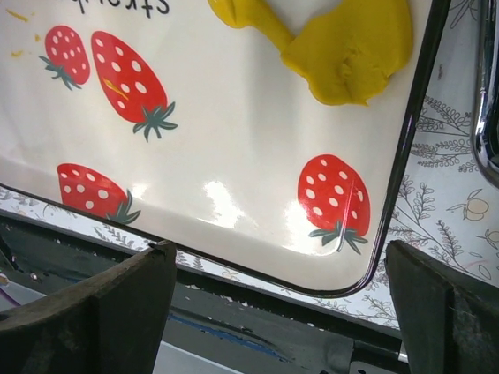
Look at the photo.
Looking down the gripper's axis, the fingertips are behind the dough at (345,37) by 64 mm.
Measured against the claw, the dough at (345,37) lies right.
